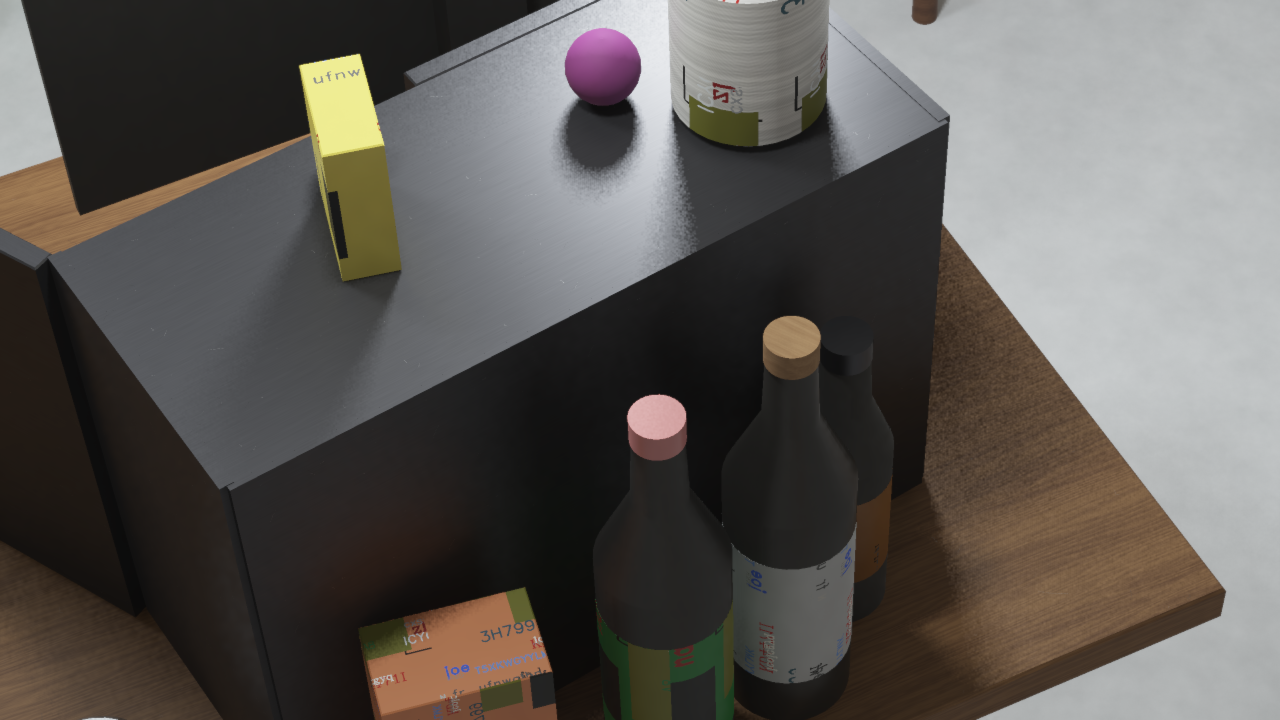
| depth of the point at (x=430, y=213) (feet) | 4.8 |
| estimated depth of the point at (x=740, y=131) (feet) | 4.8 |
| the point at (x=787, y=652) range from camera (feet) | 5.1 |
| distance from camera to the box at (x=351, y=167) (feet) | 4.5 |
